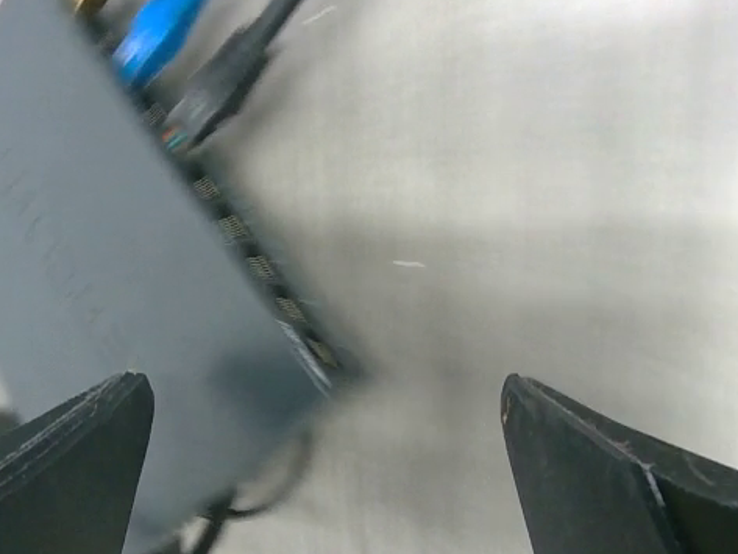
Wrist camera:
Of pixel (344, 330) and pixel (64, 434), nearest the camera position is pixel (64, 434).
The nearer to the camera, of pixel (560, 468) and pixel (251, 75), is pixel (560, 468).
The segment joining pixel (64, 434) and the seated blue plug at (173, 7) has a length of 13.1cm.
